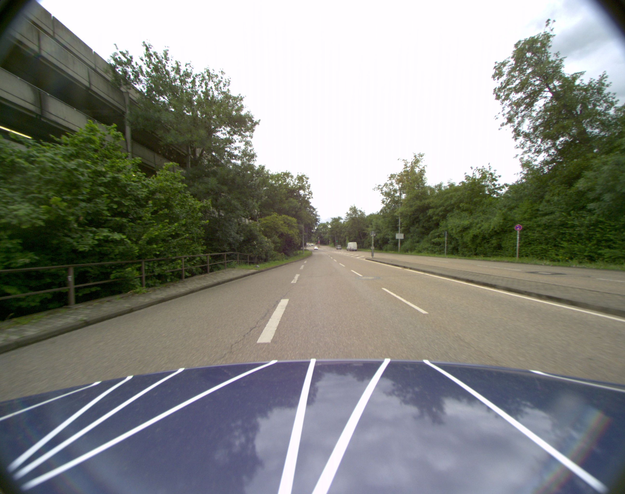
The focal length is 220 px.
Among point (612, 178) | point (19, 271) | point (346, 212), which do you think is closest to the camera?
point (19, 271)

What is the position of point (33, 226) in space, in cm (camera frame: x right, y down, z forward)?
(-561, -47, 440)

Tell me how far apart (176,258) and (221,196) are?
6.99 m

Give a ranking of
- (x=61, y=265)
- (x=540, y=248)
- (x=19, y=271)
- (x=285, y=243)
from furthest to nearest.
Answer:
(x=285, y=243) → (x=540, y=248) → (x=61, y=265) → (x=19, y=271)

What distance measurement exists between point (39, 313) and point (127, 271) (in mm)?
1921

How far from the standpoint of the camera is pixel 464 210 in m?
29.2

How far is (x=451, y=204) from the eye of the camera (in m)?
26.9

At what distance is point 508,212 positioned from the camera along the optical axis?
17.2m

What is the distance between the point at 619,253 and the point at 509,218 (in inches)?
251

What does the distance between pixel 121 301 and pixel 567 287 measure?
46.5 ft

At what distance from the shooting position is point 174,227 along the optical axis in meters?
8.46

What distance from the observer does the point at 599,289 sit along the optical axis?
7087 millimetres

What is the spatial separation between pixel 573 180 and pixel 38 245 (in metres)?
26.4

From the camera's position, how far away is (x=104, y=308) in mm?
5708

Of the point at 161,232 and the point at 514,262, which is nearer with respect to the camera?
the point at 161,232

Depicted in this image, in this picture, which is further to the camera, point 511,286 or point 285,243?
point 285,243

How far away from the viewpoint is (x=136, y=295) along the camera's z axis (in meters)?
6.71

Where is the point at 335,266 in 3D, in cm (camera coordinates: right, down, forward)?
(170, 133, 1754)

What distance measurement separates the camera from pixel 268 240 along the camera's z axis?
21.4 m

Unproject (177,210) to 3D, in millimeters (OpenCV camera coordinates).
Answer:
(-6009, -1722, 9651)

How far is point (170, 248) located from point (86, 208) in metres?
2.48

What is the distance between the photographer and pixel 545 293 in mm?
6281

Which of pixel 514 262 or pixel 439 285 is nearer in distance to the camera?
pixel 439 285
